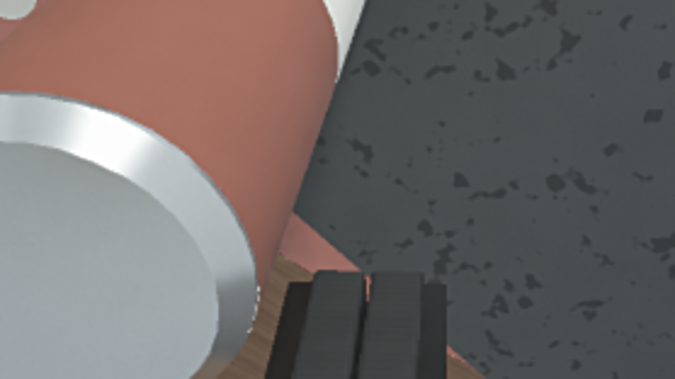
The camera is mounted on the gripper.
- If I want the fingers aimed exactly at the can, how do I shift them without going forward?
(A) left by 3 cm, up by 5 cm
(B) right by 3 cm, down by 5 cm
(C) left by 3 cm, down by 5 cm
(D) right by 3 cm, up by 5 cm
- A
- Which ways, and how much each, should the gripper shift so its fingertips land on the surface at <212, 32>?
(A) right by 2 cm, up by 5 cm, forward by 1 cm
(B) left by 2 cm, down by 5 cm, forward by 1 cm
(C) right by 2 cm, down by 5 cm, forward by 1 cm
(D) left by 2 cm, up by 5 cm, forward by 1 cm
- D
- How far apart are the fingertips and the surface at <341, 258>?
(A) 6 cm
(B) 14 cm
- B
